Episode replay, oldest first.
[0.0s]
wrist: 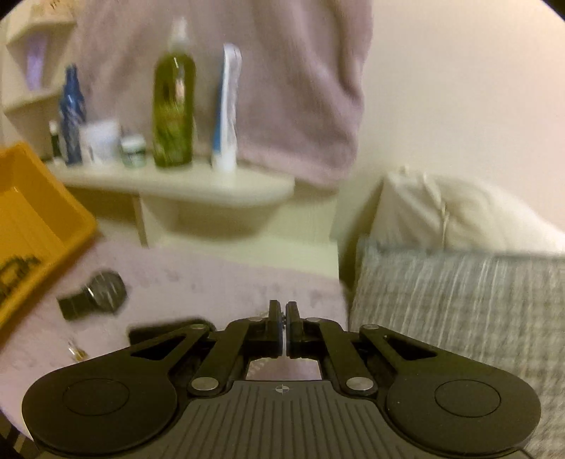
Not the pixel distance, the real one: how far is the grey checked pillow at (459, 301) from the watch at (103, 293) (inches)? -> 11.9 inches
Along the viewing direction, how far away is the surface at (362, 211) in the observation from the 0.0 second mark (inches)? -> 14.2 inches
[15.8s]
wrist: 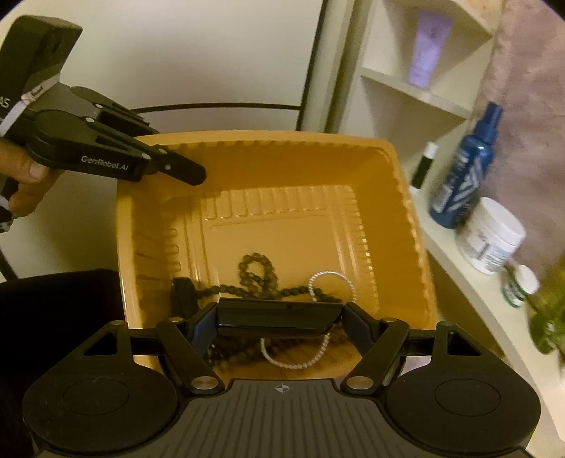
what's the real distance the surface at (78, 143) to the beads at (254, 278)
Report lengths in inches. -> 7.2 inches
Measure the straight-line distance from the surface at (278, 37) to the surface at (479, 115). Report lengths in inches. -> 15.1 inches
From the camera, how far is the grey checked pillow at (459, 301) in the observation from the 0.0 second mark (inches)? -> 6.0 inches
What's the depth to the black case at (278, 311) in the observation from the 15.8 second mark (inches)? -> 5.1 inches
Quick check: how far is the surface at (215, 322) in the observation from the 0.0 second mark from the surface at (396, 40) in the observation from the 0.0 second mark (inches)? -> 15.1 inches
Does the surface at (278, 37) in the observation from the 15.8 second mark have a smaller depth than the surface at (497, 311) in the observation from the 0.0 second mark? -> no
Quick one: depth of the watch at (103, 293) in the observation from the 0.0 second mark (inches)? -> 8.2 inches
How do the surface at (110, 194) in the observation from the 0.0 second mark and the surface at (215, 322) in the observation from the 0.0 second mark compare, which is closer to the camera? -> the surface at (215, 322) in the observation from the 0.0 second mark
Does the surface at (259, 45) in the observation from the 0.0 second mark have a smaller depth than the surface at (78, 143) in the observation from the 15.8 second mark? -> no
